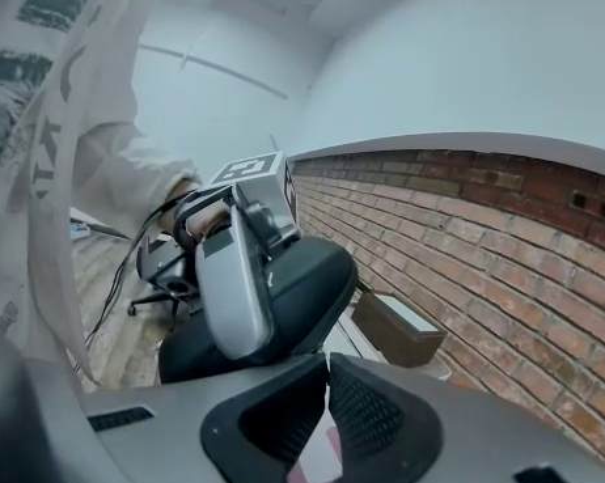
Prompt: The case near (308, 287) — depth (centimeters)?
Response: The depth is 11.4 cm.

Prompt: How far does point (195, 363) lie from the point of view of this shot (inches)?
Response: Point (195, 363) sits about 3.5 in away.

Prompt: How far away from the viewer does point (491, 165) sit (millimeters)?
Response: That's 404 mm.

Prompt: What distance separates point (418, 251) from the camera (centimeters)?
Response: Estimated at 58.0 cm.

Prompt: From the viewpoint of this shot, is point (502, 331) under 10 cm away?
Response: No

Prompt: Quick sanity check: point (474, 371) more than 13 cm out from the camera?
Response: Yes

